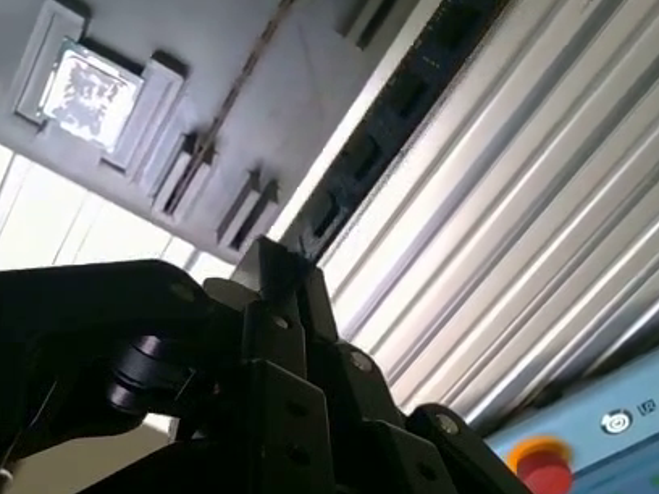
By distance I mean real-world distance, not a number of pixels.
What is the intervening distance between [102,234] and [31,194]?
40mm

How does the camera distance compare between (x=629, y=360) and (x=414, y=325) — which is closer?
(x=414, y=325)

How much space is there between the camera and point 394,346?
1.216ft

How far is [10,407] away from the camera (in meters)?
0.068

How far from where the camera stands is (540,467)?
1.180 feet

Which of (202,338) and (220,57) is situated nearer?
(202,338)

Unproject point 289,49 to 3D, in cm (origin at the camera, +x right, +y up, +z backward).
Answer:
(-1.8, 8.7, -29.1)

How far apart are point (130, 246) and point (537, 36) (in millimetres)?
219

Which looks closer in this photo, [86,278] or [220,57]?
[86,278]

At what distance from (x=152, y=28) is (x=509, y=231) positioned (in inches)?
8.03

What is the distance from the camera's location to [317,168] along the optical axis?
31.9cm

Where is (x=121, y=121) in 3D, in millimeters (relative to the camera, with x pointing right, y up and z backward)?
(-93, 56, -284)

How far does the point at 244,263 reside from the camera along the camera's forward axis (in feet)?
0.500

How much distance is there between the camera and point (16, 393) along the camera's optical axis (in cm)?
7.1

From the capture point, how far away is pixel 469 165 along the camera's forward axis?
330 millimetres

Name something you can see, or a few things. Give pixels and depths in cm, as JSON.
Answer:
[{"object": "ram", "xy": [420, 96], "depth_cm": 13.8}]

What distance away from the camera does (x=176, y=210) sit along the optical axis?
0.963 ft

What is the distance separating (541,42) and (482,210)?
8.2cm
